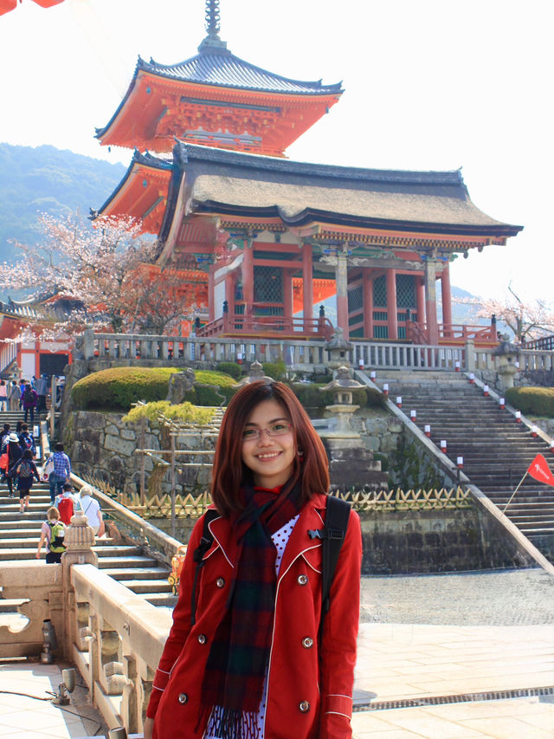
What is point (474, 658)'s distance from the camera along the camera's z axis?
7238mm

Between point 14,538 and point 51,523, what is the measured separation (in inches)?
167

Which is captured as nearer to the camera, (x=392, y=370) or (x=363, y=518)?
(x=363, y=518)

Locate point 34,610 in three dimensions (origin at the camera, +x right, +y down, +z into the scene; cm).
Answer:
(-238, 236, 773)

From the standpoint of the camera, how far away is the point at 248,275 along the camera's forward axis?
25047mm

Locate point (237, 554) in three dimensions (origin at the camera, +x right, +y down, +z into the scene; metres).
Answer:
(-0.15, 0.68, 2.92)

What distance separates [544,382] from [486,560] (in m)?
9.87

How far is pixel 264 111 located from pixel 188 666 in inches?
1344

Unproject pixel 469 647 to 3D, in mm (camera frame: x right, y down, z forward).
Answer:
(1950, 2813, 7984)

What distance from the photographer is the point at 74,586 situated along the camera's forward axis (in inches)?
291

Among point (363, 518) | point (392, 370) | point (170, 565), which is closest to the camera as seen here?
point (170, 565)

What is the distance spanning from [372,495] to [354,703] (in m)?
11.7

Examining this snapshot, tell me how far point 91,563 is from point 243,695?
518 centimetres

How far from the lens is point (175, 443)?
1588 cm

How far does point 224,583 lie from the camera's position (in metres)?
2.90

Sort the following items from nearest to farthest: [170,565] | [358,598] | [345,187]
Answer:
1. [358,598]
2. [170,565]
3. [345,187]

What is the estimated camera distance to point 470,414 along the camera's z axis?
69.0 feet

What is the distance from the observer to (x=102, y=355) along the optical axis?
20812mm

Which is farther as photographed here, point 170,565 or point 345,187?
point 345,187

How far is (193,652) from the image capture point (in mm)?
2859

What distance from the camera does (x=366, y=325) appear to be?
27906mm

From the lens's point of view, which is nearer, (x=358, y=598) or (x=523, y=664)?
(x=358, y=598)

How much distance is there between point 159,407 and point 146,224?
1933 cm
